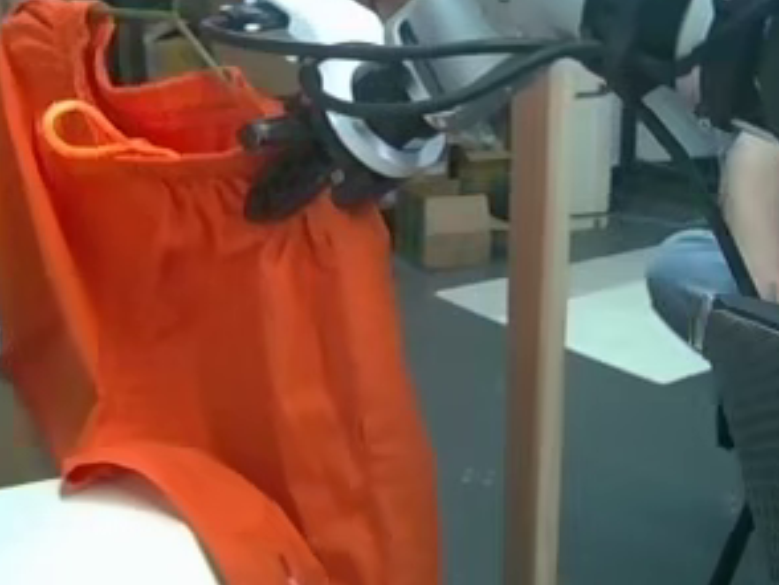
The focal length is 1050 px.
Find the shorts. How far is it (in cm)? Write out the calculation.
Position in the image: (200, 369)
Edge pixels: (70, 490), (351, 209)
Span in pixels = √((351 - 70)² + (490 - 209)²) = 397 px
Real span ≈ 20.5 cm
Distance from the camera = focal length · real span / span in pixels = 1050 · 20.5 / 397 = 54.2 cm
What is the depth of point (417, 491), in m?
0.583
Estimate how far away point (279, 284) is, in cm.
53.6
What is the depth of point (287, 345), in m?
0.544
